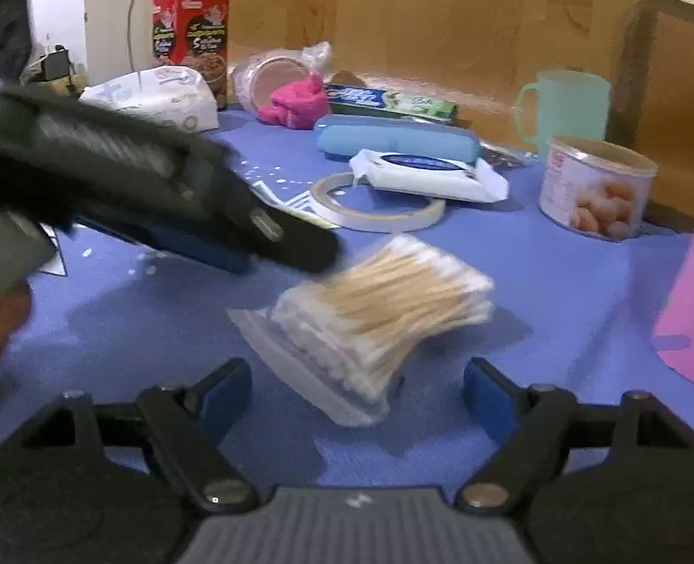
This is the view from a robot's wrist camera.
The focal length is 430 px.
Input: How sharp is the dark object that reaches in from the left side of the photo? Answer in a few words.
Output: Blurry and out of focus
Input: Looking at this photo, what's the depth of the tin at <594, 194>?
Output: 9.6 inches
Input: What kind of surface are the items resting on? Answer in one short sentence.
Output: The items are resting on a surface covered with a blue cloth.
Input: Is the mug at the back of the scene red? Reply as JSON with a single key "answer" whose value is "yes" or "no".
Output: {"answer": "no"}
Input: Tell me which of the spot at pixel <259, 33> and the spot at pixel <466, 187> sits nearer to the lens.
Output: the spot at pixel <466, 187>
